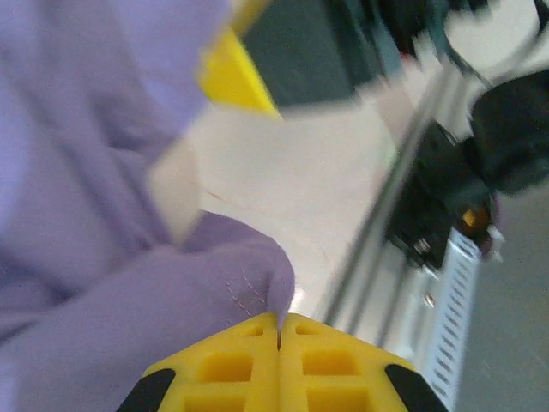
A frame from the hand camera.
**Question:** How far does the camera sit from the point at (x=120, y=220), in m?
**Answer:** 0.196 meters.

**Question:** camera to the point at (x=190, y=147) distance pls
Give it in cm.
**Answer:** 27.0 centimeters.

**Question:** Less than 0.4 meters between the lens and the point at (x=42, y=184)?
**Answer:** Yes.

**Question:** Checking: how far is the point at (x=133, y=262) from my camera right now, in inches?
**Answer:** 7.4 inches.

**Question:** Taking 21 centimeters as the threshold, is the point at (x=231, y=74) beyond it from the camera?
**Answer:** No.

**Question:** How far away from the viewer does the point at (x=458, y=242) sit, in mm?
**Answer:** 368 millimeters.

